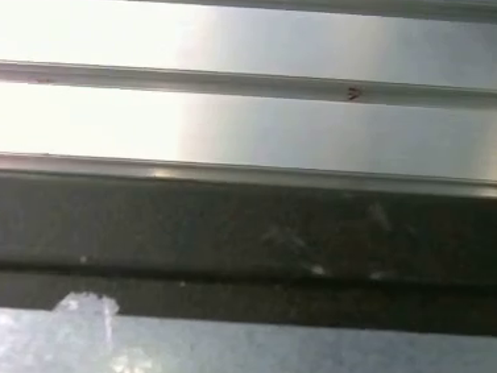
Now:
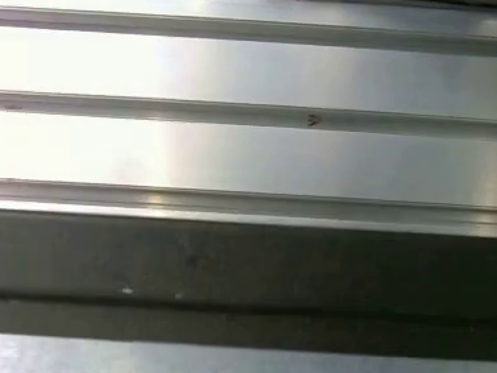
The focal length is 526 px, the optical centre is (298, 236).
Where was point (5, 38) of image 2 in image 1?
[34, 8]
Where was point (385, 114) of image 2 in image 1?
[428, 86]
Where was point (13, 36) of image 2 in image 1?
[43, 5]
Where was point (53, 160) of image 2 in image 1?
[87, 134]
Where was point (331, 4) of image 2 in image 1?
out of view
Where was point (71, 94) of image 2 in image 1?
[104, 66]
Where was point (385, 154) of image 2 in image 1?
[428, 129]
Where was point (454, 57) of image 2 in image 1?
out of view
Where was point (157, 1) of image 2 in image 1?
out of view
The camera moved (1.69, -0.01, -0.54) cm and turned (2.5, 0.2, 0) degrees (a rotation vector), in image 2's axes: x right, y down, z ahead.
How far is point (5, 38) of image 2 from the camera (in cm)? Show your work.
Match in image 1: (34, 8)
Lens distortion: small
Without the rotation = (34, 8) rotated by (-2.5, -0.2, 0) degrees = (36, 34)
Shift in x = 36 - 5 = 31 px
Pixels from centre = 36 - 298 = -262 px
Depth = (focal length × move right - pixels from centre × move ahead) / shift = (526 × 1.69 - (-262) × (-0.54)) / 31 = (888.94 - 141.48) / 31 = 747.46 / 31 = 24.1 cm
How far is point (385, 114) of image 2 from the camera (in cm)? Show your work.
Match in image 1: (428, 86)
Lens distortion: small
Without the rotation = (428, 86) rotated by (-2.5, -0.2, 0) degrees = (425, 111)
Shift in x = 425 - 385 = 40 px
Pixels from centre = 425 - 298 = 127 px
Depth = (focal length × move right - pixels from centre × move ahead) / shift = (526 × 1.69 - 127 × (-0.54)) / 40 = (888.94 - (-68.58)) / 40 = 957.52 / 40 = 23.9 cm
